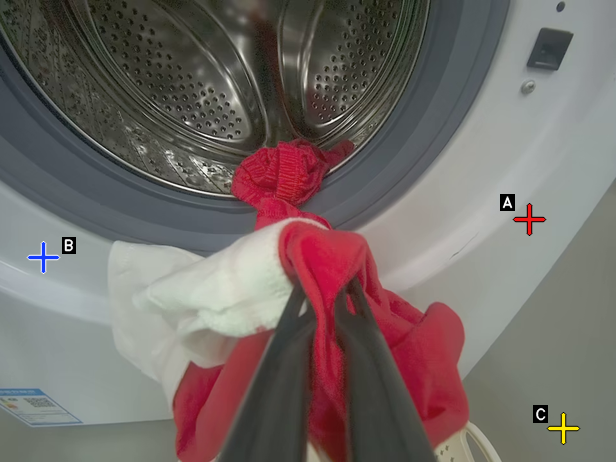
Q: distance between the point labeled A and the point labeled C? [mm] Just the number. 426
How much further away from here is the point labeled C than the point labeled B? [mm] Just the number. 182
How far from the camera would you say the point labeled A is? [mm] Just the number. 244
